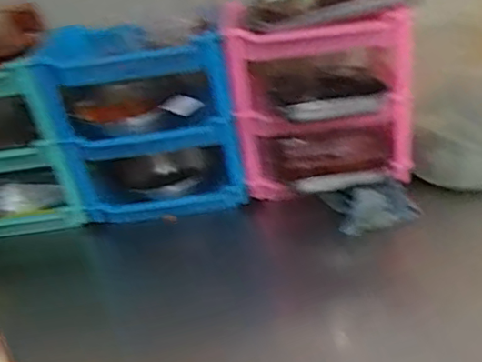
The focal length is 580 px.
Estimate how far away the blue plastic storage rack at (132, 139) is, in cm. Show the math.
Edge pixels: (39, 123), (234, 123)
Physical size ~ 34.2 cm
Size in pixels = 234 - 39 = 195 px
Depth = focal length * physical size / size in pixels = 580 * 34.2 / 195 = 101.7 cm
